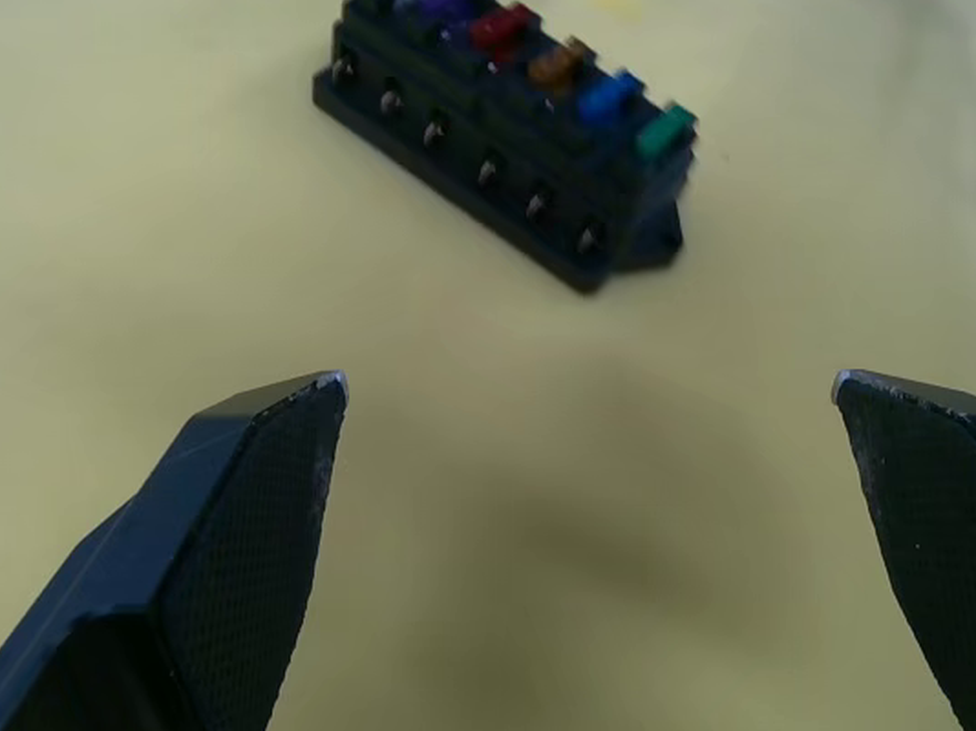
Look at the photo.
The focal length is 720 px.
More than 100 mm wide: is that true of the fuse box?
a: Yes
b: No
b
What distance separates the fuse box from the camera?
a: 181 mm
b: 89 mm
a
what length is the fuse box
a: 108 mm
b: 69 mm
a
